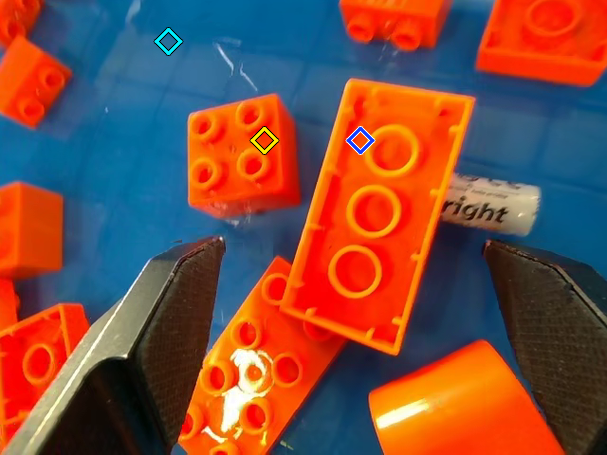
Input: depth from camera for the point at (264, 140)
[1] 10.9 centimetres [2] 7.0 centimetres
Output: 1
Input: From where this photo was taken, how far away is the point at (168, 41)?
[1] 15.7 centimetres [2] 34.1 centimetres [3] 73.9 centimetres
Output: 1
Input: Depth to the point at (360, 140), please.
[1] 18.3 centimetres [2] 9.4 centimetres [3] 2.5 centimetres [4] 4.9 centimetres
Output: 2
